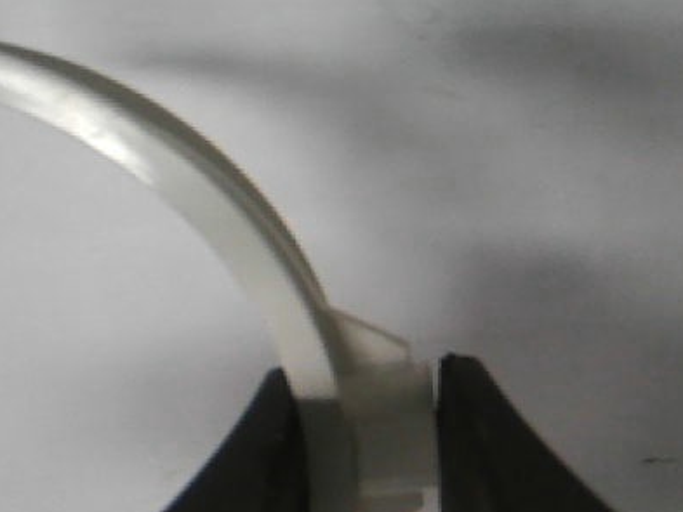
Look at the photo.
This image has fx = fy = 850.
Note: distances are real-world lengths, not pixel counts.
dist pixel <537, 311> to pixel <350, 320>	3 inches
pixel <350, 320> observed depth	4 inches
pixel <384, 264> z-depth	7 inches
pixel <87, 334> observed depth	7 inches
pixel <388, 356> depth estimate	4 inches
depth reading for pixel <537, 311>	7 inches
pixel <492, 370> range from camera	8 inches
pixel <339, 124> observed depth	7 inches
